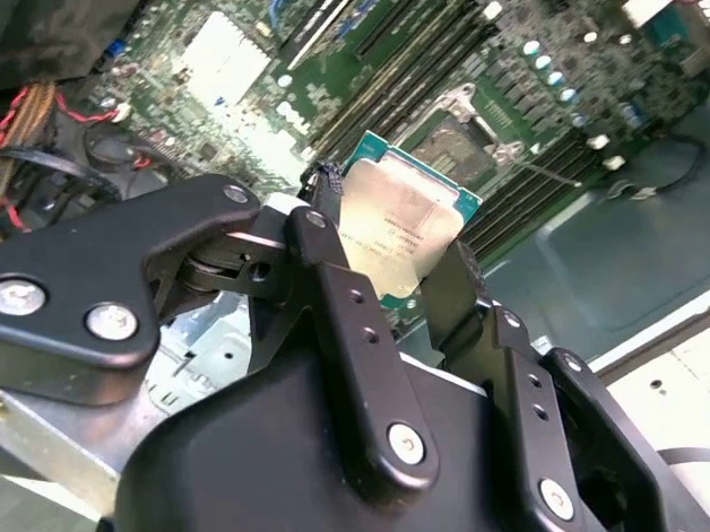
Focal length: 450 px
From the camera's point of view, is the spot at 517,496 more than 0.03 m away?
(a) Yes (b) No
(a) Yes
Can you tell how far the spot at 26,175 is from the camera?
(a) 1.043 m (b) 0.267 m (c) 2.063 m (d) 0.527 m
(b) 0.267 m
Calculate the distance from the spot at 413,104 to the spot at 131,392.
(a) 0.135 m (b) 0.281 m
(b) 0.281 m
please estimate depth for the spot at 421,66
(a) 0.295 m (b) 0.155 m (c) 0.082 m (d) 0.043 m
(a) 0.295 m
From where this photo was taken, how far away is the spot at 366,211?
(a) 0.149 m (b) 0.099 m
(a) 0.149 m
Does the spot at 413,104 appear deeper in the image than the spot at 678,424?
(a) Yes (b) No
(b) No
